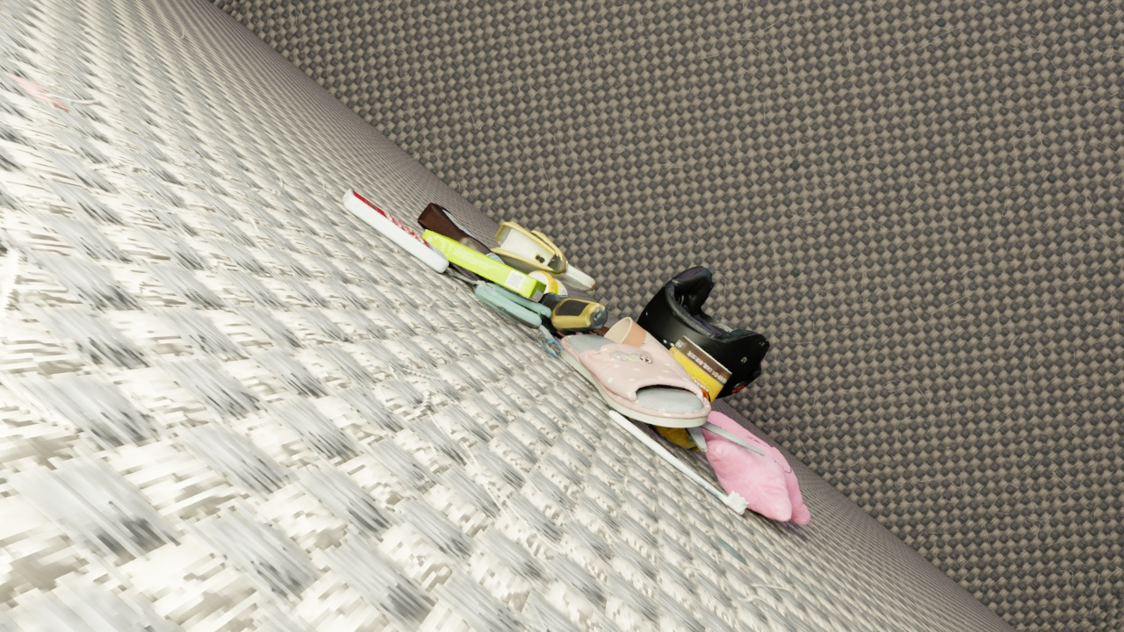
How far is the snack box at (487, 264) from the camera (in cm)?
102.6
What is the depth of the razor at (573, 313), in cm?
103.7
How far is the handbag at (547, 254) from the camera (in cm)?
128.8
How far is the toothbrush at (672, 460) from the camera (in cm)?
85.0
